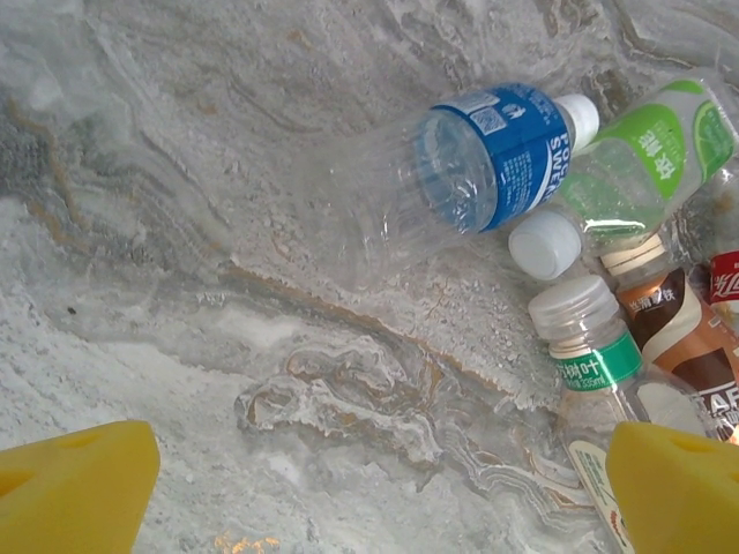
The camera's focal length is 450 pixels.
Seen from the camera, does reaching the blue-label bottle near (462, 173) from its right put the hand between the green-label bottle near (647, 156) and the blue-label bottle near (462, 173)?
Yes
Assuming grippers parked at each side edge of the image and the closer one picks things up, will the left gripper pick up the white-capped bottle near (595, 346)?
No
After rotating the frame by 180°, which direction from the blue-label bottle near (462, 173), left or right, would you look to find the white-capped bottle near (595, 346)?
Left
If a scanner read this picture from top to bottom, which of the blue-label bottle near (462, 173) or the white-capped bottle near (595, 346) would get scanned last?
The white-capped bottle
